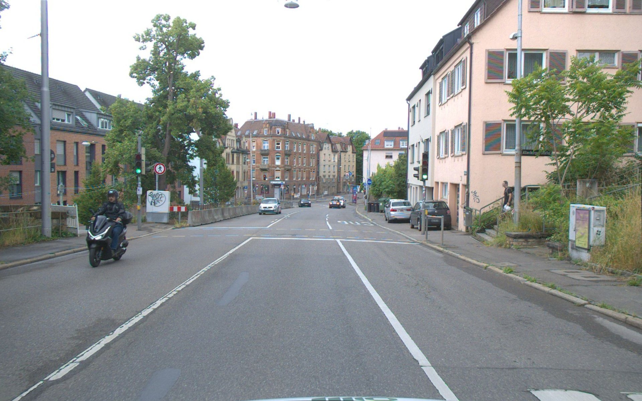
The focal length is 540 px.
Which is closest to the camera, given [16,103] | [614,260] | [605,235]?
[614,260]

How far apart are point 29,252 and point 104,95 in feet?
200

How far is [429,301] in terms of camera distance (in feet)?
27.7

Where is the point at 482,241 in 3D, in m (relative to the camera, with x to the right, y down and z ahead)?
(6.16, 1.65, 21.33)

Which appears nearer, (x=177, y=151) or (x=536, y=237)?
(x=536, y=237)

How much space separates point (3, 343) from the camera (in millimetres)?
5845

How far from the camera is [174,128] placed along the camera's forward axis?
34.7 meters

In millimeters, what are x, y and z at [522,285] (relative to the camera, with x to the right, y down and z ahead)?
(3903, 1676, 10743)

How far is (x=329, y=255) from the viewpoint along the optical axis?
1520 centimetres

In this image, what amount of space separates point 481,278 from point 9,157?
1633 centimetres

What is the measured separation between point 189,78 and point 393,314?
108 ft

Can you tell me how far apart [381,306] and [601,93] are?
14.0 metres

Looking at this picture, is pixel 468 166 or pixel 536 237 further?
pixel 468 166

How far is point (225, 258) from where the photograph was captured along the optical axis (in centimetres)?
1393

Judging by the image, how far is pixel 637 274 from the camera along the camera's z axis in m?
10.6

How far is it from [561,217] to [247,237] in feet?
37.4

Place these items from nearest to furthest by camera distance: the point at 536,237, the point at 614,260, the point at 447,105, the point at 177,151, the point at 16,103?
the point at 614,260 < the point at 536,237 < the point at 16,103 < the point at 447,105 < the point at 177,151

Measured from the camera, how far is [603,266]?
38.6ft

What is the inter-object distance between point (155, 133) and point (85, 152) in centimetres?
2345

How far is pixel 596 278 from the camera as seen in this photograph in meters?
10.7

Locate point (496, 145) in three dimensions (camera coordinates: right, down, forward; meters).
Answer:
(7.44, -2.15, 23.58)

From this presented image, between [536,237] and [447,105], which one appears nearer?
[536,237]

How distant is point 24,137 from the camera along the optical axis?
18.9 metres
